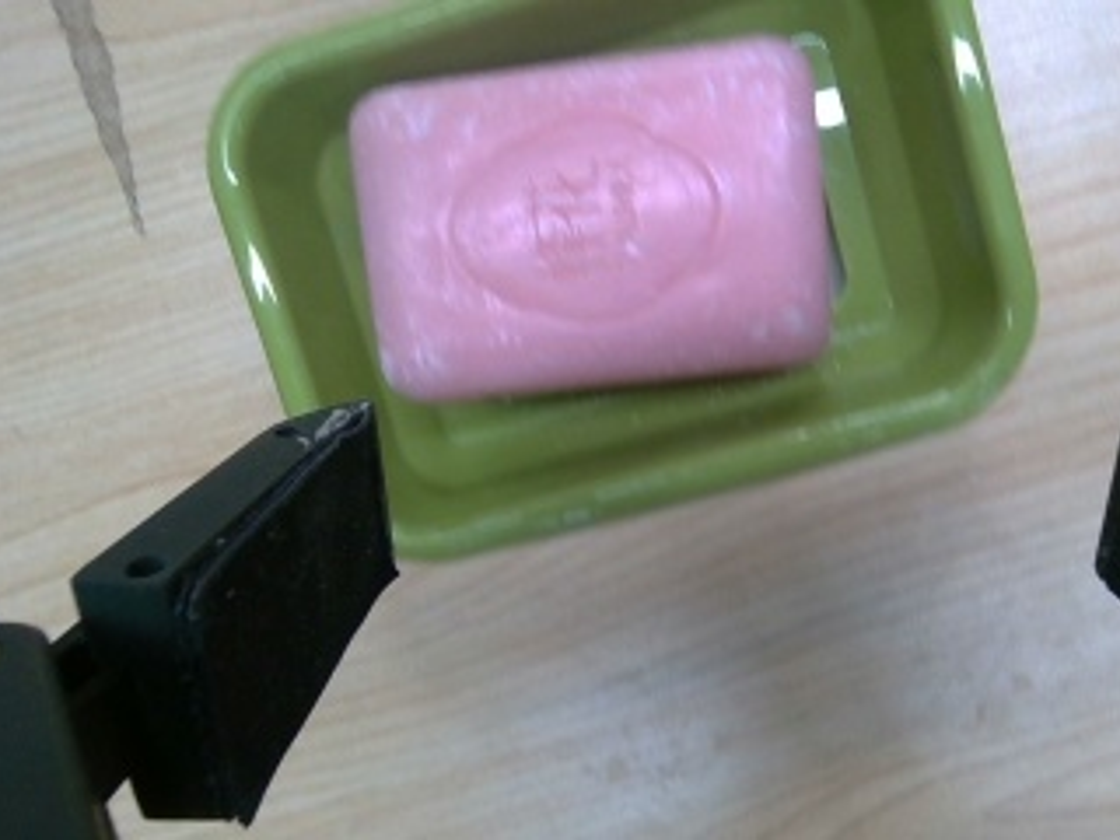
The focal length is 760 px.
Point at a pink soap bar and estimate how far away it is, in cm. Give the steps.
Pixel: (593, 211)
Opposite edges: (365, 250), (824, 196)
Span in the image = sqrt((824 - 365)^2 + (250 - 196)^2) = 462 px
Actual span: about 7.6 cm
Distance from the camera = focal length * actual span / span in the image = 760 * 7.6 / 462 = 12.5 cm
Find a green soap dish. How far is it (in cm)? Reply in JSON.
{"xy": [978, 334], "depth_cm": 13.0}
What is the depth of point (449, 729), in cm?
17.8
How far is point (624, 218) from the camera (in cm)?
12.0
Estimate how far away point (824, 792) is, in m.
0.173
